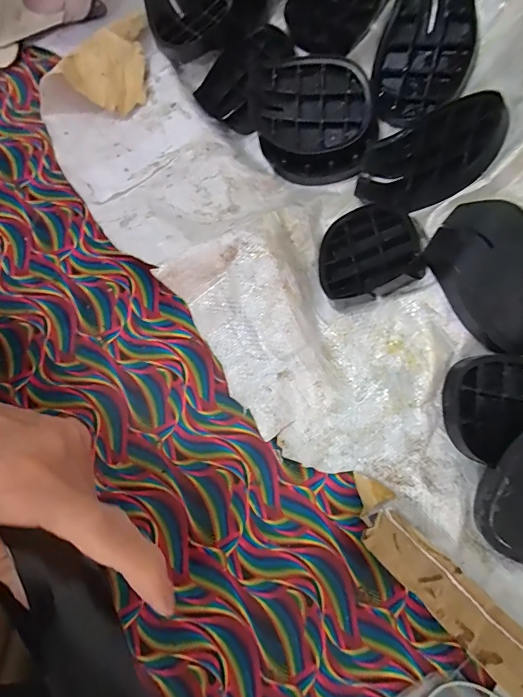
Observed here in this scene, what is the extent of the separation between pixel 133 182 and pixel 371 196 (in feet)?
0.785

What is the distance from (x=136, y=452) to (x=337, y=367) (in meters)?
0.182

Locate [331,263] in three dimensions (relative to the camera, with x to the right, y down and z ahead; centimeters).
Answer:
(6.7, -7.9, 37.8)

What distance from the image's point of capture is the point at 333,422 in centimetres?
32.6

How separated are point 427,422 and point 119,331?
26.6cm

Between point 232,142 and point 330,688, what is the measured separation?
49.2 centimetres

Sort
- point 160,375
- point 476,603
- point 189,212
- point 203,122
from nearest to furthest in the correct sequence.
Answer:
1. point 476,603
2. point 160,375
3. point 189,212
4. point 203,122

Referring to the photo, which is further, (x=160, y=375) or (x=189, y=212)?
(x=189, y=212)

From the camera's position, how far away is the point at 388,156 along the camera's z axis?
396 millimetres

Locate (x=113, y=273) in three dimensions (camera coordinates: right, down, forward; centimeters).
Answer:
(-13.9, -6.9, 37.3)

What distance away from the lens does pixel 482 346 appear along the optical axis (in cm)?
31.7

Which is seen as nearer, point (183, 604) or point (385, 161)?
point (183, 604)

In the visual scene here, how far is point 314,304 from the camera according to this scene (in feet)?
1.207

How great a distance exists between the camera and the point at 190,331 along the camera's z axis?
1.155ft

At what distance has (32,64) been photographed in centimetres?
49.3

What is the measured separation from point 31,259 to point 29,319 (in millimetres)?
64

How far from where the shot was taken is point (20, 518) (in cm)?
14.7

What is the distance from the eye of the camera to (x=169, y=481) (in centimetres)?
30.2

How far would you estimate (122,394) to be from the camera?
32.8cm

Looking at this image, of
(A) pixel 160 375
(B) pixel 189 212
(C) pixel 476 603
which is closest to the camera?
(C) pixel 476 603

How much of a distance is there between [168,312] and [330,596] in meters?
0.266

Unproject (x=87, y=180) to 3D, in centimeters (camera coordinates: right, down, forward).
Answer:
(-17.6, -16.9, 40.7)

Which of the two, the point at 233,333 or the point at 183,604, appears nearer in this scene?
the point at 183,604
